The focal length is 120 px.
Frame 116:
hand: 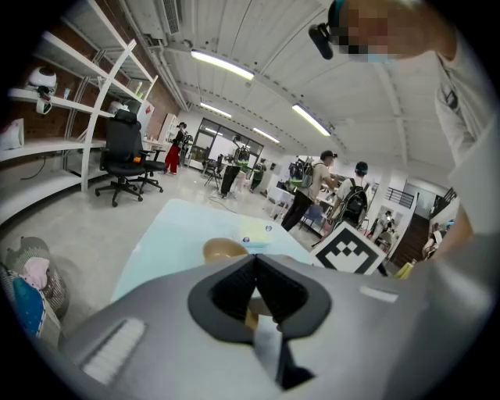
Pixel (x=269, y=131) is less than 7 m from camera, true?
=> yes
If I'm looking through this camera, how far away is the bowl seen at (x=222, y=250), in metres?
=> 0.29 m
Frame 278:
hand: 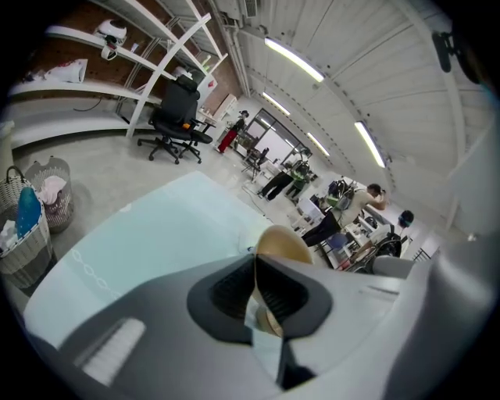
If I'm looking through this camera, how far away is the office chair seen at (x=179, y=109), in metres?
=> 1.26 m
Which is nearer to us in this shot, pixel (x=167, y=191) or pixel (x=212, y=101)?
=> pixel (x=167, y=191)
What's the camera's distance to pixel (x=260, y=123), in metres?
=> 4.49 m
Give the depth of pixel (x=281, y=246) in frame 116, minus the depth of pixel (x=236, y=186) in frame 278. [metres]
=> -1.85 m
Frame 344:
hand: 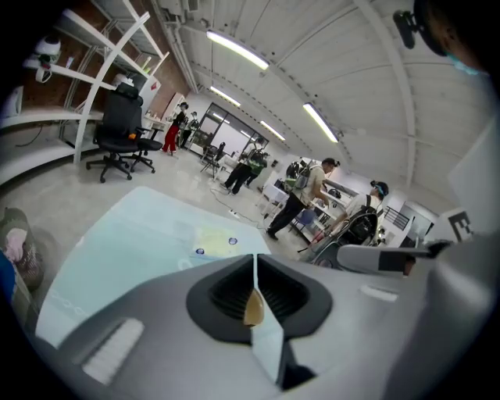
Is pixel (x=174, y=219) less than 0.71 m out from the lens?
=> yes
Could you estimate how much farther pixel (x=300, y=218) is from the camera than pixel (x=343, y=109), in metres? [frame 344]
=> 1.51 m
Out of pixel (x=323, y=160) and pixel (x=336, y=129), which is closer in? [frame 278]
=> pixel (x=336, y=129)
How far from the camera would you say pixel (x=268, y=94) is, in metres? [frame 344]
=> 2.59 m
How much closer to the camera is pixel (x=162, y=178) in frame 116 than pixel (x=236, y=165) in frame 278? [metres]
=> 1.26 m
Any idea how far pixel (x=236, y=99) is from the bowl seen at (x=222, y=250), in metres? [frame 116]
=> 4.22 m
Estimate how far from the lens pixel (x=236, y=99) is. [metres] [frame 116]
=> 3.01 m
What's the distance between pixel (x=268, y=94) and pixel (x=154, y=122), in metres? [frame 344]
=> 3.12 m
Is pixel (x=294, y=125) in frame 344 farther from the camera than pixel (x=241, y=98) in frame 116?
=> yes
